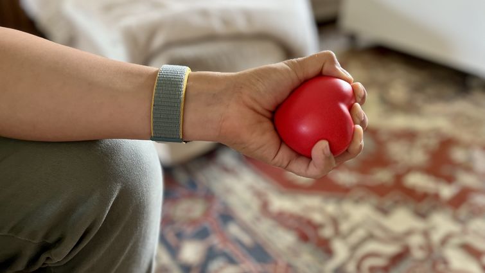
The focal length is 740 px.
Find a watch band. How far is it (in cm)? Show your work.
Position in the image: (169, 103)
Edges: (164, 141), (173, 65)
Apparent span = sqrt((173 - 164)^2 + (141 - 65)^2) = 77 px
True span: about 5.8 cm
Distance = focal length * true span / apparent span = 740 * 5.8 / 77 = 55.7 cm
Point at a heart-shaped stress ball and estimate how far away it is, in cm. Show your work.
Position in the image: (317, 115)
Edges: (282, 140), (352, 90)
Apparent span = sqrt((352 - 282)^2 + (140 - 90)^2) = 86 px
True span: about 6.7 cm
Distance = focal length * true span / apparent span = 740 * 6.7 / 86 = 57.7 cm
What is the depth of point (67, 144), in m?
0.55
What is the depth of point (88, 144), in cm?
54.7
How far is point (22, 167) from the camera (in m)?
0.53
